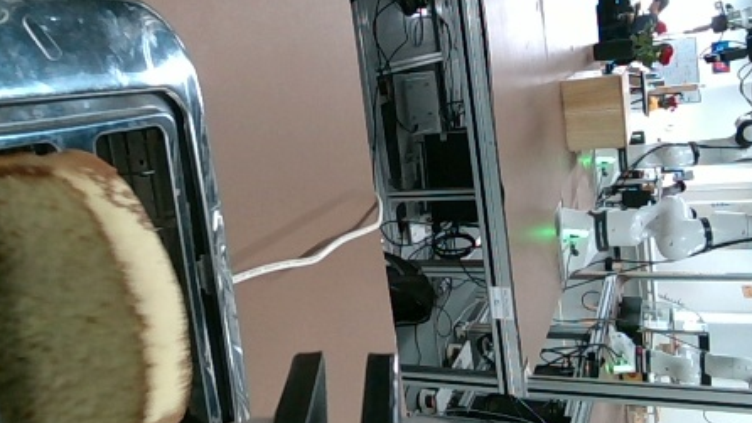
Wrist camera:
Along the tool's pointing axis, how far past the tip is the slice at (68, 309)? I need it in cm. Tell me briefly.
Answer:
4.0 centimetres forward.
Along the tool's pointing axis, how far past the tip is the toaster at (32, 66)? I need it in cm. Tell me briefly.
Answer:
6.0 centimetres forward.
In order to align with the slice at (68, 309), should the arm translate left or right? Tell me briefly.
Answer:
It's left for the slice at (68, 309).
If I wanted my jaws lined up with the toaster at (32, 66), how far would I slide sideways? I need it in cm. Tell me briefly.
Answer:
Something like 10.6 centimetres left.
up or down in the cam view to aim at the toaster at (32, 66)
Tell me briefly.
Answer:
Should be up.
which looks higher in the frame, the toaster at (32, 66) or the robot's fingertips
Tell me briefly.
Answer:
The toaster at (32, 66) is higher in the frame.
